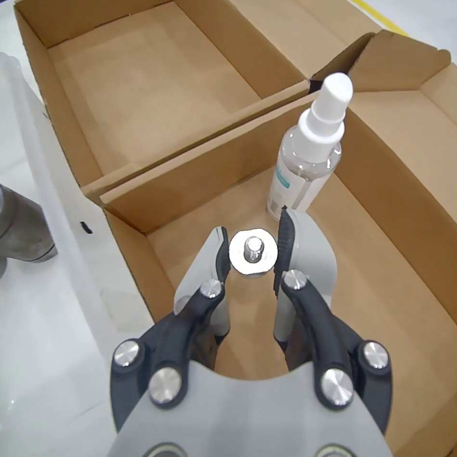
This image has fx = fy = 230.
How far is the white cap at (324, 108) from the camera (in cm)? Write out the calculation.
Real size ≈ 4.6 cm
Endpoints: (313, 161), (333, 73)
Size in pixels = √((333 − 313)² + (161 − 73)²) = 90 px
Distance = focal length × real size / size in pixels = 230 × 4.6 / 90 = 11.8 cm
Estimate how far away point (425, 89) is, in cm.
30.0
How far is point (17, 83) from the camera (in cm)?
15.5
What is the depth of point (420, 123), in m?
0.23
